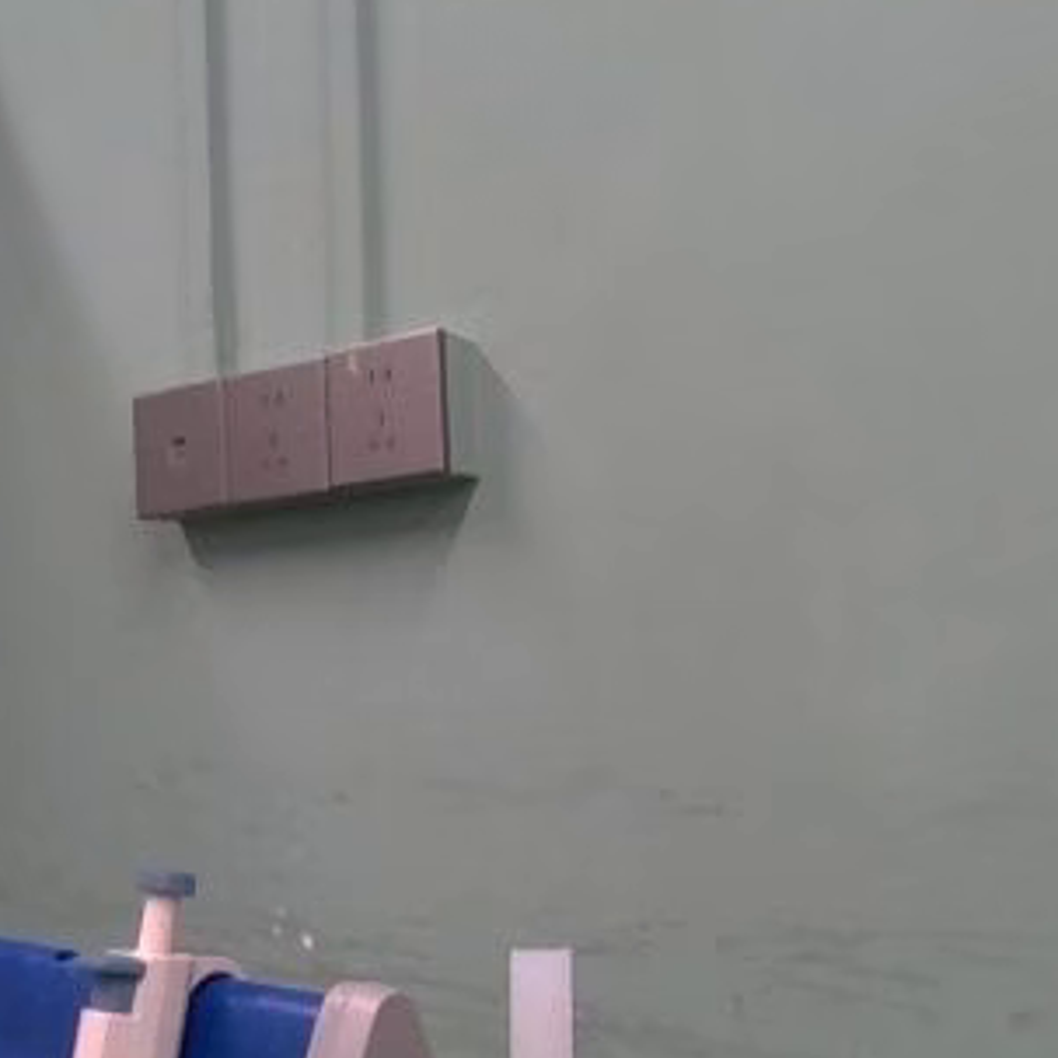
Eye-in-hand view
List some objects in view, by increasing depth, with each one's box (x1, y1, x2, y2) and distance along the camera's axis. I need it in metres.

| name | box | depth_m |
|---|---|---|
| pink wall socket | [328, 328, 475, 489] | 0.818 |
| pink wall socket | [223, 360, 328, 506] | 0.871 |
| pink wall socket | [133, 381, 227, 520] | 0.921 |

